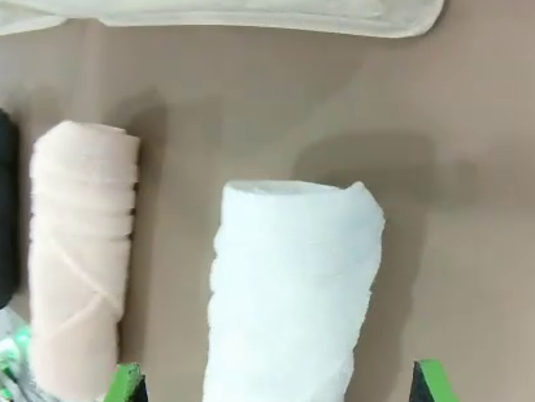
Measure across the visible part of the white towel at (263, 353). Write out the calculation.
Real size ≈ 7.3 cm
Edge pixels: (210, 346), (353, 366)
Size in pixels = √((353 − 210)² + (366 − 346)²) = 144 px
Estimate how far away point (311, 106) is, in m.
0.267
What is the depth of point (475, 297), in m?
0.238
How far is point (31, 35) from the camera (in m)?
0.402
